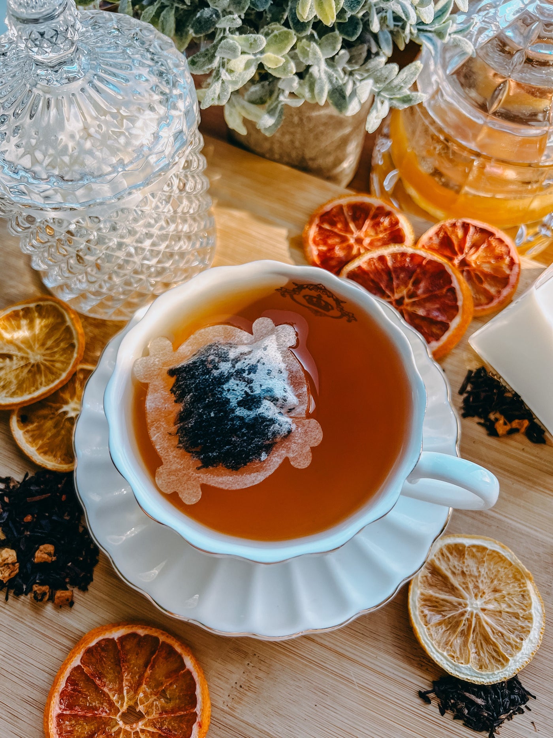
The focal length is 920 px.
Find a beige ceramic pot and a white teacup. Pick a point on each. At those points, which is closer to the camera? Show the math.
Beige ceramic pot: pixel (313, 140), depth ≈ 40.6 cm
White teacup: pixel (402, 477), depth ≈ 29.6 cm
Compare the depths: 29.6 < 40.6
Closer to the camera: white teacup
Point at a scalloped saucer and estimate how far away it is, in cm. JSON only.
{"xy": [245, 580], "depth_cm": 33.2}
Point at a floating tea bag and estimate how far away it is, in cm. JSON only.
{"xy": [227, 408], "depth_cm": 31.1}
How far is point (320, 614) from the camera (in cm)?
33.0
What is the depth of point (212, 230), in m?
0.408
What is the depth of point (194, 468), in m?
0.309
